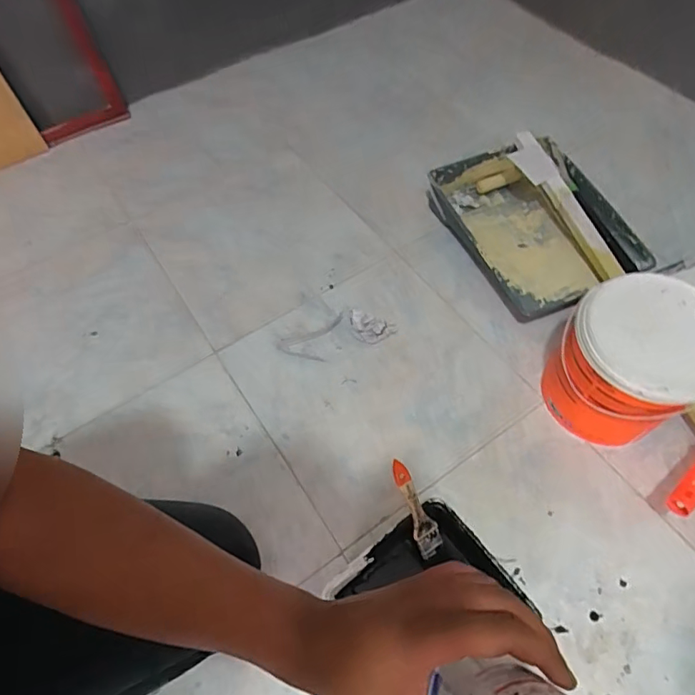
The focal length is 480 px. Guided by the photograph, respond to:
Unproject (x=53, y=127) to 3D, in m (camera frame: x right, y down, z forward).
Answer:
(-0.632, -0.473, 1.041)

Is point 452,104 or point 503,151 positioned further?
point 452,104

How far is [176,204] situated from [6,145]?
419 mm

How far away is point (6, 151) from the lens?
1.083 meters

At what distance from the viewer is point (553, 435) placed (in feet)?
2.402

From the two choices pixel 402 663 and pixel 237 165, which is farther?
pixel 237 165

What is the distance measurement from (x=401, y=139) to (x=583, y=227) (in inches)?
21.47

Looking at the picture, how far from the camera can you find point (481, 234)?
3.002 feet

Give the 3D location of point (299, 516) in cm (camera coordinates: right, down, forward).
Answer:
(-6.8, 24.0, 68.8)

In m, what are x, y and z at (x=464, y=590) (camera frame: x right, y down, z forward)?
(0.077, 0.160, 0.318)

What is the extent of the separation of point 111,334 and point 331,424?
42.4cm

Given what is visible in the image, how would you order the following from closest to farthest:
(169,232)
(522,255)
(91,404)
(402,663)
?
(402,663) → (91,404) → (522,255) → (169,232)

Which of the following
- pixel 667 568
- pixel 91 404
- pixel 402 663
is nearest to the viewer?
pixel 402 663

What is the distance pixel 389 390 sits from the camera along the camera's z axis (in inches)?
30.39

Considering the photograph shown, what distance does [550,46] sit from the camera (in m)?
1.178

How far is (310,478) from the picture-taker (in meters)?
0.713

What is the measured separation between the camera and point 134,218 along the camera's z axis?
1.001 metres

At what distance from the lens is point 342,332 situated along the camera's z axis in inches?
32.32

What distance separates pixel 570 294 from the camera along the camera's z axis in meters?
0.813

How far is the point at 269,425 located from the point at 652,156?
3.093 ft

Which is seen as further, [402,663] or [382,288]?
[382,288]

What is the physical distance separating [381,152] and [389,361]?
2.120 feet

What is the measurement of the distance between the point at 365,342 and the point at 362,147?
0.603 metres
